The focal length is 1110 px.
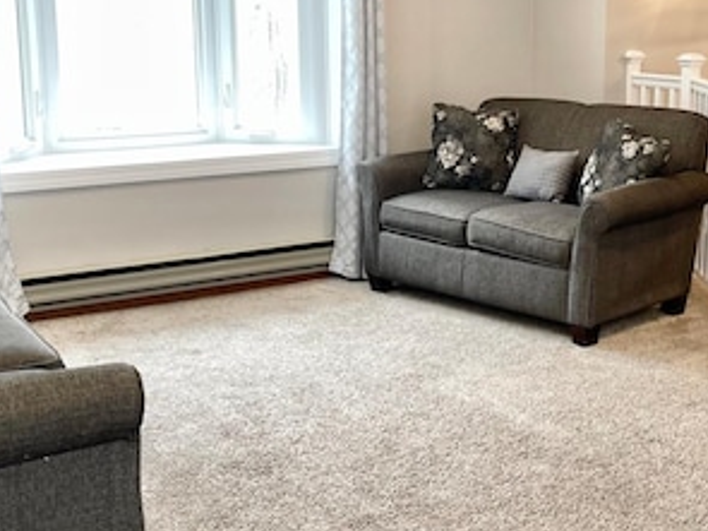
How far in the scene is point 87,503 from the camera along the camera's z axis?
2318 millimetres

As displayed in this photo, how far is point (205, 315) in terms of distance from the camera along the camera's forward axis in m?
4.99

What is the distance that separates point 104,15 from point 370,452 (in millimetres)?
2964

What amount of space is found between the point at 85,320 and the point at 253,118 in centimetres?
143

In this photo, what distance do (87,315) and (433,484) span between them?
234cm

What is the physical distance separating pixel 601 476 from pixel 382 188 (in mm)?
2254

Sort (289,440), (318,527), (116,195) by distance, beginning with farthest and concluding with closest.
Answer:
(116,195)
(289,440)
(318,527)

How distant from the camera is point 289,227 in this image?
5.59m

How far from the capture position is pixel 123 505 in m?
2.36

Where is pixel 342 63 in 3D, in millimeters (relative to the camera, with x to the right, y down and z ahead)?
(-57, -999, 5472)

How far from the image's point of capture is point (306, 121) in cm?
574

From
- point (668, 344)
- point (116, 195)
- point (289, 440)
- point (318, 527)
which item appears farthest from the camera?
point (116, 195)

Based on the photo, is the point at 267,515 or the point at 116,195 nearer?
the point at 267,515

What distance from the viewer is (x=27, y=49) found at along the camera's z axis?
5.26m

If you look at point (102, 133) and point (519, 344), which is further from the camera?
point (102, 133)

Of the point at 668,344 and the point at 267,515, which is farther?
the point at 668,344

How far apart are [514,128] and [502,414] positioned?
6.47ft

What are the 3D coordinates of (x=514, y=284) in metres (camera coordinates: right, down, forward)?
(0.67, 0.08, 4.56)

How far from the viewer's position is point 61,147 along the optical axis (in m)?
5.44

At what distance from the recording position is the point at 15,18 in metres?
5.20

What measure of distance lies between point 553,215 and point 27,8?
8.53 ft

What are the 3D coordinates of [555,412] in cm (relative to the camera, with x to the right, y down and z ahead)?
(68, 50, 372)

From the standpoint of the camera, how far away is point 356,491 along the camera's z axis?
10.5 ft
